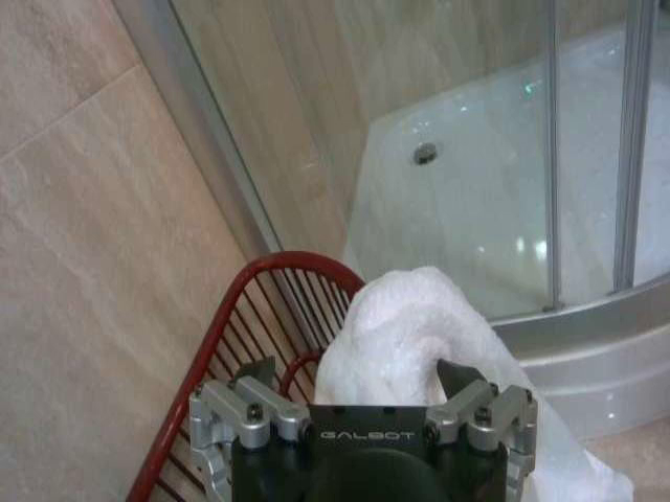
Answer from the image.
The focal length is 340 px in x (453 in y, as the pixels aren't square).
- How far would I have to move to get from the surface at [624, 366] to the surface at [184, 106] in a straight line?
(A) 91.7 cm
(B) 60.1 cm
- B
- which one is more distant the surface at [16, 318] or the surface at [607, 116]
(A) the surface at [16, 318]
(B) the surface at [607, 116]
- B
- What depth does the camera see the surface at [497, 224] at?
(A) 21.9 cm
(B) 139.6 cm
(C) 75.3 cm
(D) 40.6 cm
- D
